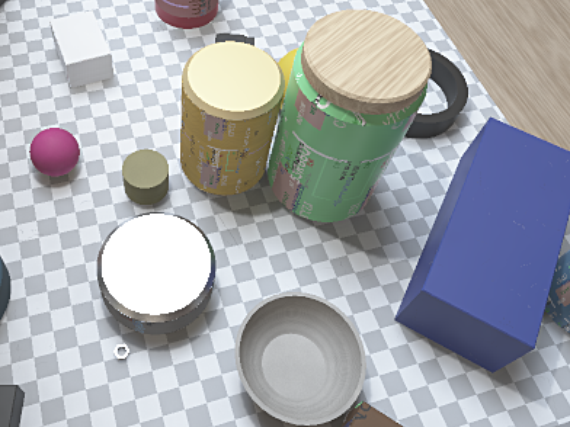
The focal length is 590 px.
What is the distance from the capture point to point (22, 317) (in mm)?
415

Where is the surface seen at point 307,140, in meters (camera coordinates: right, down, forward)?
(0.015, -0.051, 0.409)

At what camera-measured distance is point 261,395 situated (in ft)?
1.325

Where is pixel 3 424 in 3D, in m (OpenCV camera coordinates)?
(-0.173, 0.130, 0.358)

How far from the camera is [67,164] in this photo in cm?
45.4

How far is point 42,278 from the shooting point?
431 mm

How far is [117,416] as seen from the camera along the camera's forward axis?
396 mm

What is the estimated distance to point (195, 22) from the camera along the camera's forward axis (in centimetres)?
57.4

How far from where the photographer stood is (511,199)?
460 millimetres

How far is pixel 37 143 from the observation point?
0.445 meters

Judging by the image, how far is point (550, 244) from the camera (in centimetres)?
44.6
